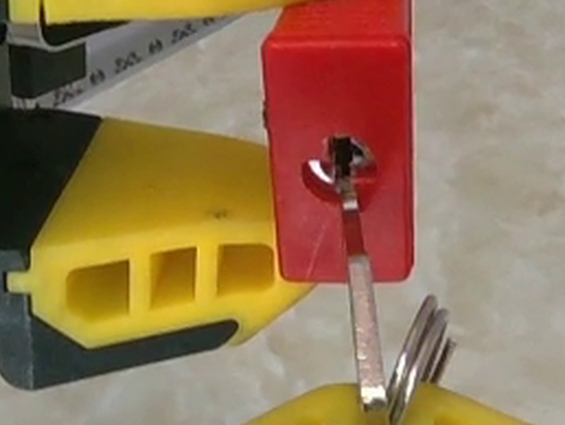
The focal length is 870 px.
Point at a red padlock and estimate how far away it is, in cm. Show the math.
Location: (336, 55)
Edge pixels: (269, 137), (413, 134)
Size in the image = sqrt((413 - 269)^2 + (137 - 134)^2) = 144 px
True size: about 2.0 cm
Depth = focal length * true size / size in the image = 870 * 2.0 / 144 = 12.1 cm
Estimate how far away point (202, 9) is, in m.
0.130
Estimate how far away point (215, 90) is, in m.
0.615
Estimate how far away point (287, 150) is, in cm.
12.3
